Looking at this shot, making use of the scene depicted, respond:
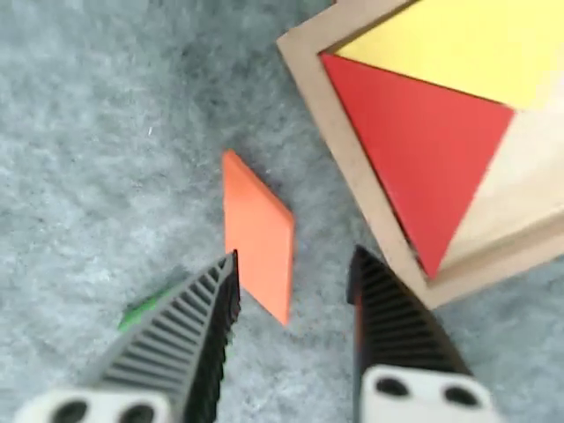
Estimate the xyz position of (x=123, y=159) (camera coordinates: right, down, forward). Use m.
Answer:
(-0.059, -0.021, 0.152)

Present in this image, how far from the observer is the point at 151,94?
143mm

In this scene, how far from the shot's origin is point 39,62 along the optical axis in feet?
0.447

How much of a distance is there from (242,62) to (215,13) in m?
0.017

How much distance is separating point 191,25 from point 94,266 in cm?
10.5

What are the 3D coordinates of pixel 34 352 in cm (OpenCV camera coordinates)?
(-11.6, 6.6, 18.9)

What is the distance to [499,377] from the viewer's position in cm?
19.1

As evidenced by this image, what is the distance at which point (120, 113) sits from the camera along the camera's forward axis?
0.145 m

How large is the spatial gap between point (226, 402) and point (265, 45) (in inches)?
6.49

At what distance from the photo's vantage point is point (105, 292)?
17.5 centimetres

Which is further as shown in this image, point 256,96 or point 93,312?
point 93,312

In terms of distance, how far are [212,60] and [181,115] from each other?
0.023 meters

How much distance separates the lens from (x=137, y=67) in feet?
0.451

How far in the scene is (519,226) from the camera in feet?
0.514

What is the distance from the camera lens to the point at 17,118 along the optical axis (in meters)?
0.145

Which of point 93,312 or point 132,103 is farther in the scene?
point 93,312

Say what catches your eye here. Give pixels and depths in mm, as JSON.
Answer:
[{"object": "orange parallelogram", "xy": [257, 233], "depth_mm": 154}]

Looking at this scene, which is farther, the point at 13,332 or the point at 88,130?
the point at 13,332
